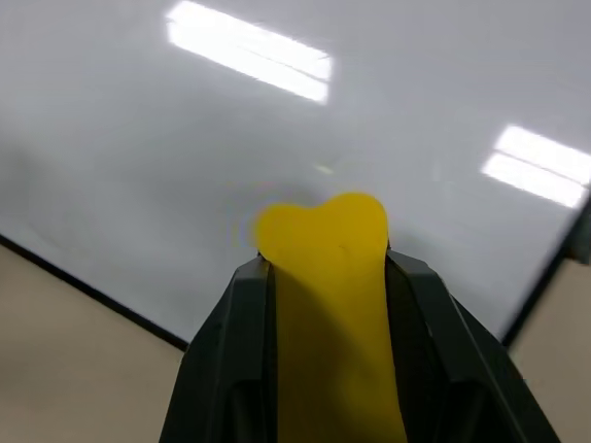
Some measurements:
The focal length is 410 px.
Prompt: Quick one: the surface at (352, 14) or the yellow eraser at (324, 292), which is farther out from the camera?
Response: the surface at (352, 14)

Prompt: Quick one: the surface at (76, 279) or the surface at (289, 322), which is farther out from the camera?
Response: the surface at (76, 279)

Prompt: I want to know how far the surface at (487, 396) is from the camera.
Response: 6.2 cm

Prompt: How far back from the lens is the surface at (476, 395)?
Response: 6.3 cm

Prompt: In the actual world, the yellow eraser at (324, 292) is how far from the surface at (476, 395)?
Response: 3.6 cm

